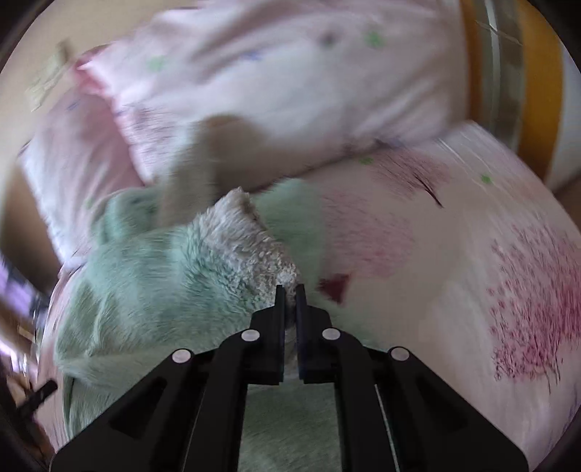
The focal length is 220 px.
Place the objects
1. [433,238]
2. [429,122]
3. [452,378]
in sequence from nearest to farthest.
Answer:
[452,378], [433,238], [429,122]

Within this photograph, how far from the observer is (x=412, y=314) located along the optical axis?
159mm

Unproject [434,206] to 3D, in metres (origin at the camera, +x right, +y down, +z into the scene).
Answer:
(0.171, -0.042, 0.223)

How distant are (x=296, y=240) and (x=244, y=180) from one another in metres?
0.164

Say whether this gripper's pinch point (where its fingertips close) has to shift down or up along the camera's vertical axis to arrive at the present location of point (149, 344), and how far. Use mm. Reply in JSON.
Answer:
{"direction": "down", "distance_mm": 43}

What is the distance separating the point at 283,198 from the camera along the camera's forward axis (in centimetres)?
20.8

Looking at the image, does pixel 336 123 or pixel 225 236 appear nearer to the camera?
pixel 225 236

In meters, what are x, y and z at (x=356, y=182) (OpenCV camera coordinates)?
(0.087, -0.078, 0.278)

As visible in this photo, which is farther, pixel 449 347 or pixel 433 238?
pixel 433 238

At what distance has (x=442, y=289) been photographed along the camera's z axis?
0.162 m

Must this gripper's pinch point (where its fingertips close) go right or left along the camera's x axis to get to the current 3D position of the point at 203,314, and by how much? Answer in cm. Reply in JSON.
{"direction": "left", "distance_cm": 6.2}

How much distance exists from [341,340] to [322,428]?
9.7 centimetres

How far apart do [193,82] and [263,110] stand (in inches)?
4.12

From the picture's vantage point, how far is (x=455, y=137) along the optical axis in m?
0.284

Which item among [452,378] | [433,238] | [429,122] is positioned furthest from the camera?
[429,122]

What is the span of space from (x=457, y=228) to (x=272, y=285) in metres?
0.208

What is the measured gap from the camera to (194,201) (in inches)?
9.15

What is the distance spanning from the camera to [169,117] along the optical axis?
0.799 ft

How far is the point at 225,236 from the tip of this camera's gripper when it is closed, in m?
0.060

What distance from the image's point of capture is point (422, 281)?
174mm

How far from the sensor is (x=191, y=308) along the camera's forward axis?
143 mm

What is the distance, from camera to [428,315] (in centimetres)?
15.3

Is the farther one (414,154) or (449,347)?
(414,154)

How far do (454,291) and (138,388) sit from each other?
22.4 centimetres

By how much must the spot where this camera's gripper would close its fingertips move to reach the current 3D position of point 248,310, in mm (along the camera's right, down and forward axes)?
(-27, 7, 6)

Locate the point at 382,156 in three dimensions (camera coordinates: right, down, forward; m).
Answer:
(0.141, -0.129, 0.301)

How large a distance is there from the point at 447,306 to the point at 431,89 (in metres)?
0.315
